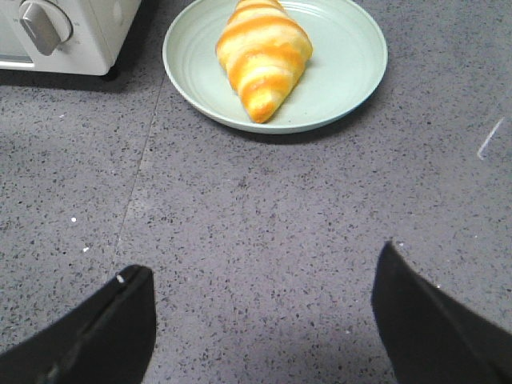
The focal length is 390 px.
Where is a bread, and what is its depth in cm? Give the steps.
Location: (264, 50)
Opposite edges: (223, 29), (295, 83)
Size in the image = sqrt((295 - 223)**2 + (83 - 29)**2) = 90 px
Actual size ~ 7.8 cm
Depth = focal length * actual size / size in the image = 390 * 7.8 / 90 = 33.8 cm
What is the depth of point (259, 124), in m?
0.299
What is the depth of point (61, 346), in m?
0.074
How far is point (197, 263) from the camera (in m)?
0.269
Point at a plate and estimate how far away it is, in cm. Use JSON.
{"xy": [346, 68], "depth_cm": 36.3}
